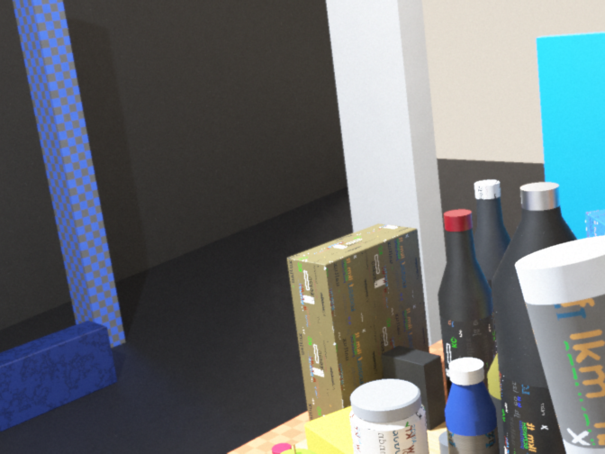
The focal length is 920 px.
> Give me the range from the camera to the bottle at pixel x=465, y=299. No need to be exact.
40 inches
> Which sits further from the lens, the spot at x=334, y=424 or the spot at x=480, y=410?
the spot at x=334, y=424
> Check whether the distance from the camera to the box at pixel x=421, y=376 is below 51 inches. (yes/no)
yes
> Tell me the distance from the viewpoint to the spot at x=591, y=60. No need to be exact.
53 inches
